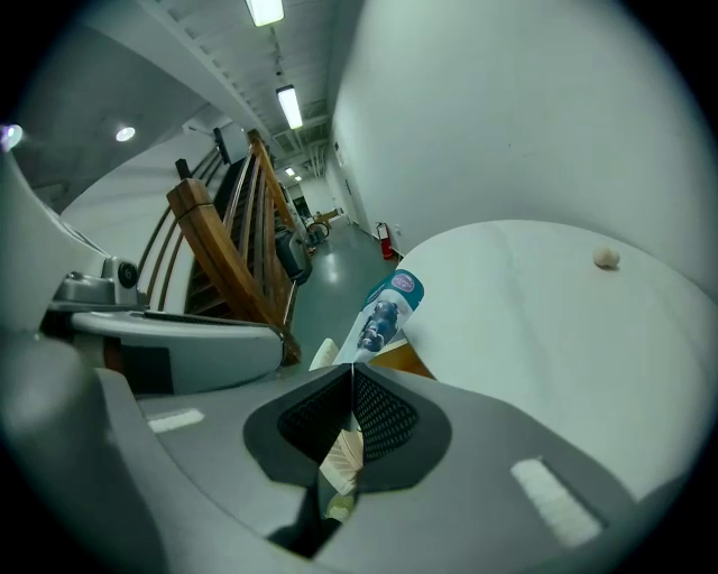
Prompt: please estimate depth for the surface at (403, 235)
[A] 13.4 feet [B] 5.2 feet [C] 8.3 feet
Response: [B] 5.2 feet

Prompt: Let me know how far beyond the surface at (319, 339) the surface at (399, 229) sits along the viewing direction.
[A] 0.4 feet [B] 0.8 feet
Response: [B] 0.8 feet

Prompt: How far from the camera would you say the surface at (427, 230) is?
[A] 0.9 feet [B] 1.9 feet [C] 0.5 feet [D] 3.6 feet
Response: [D] 3.6 feet

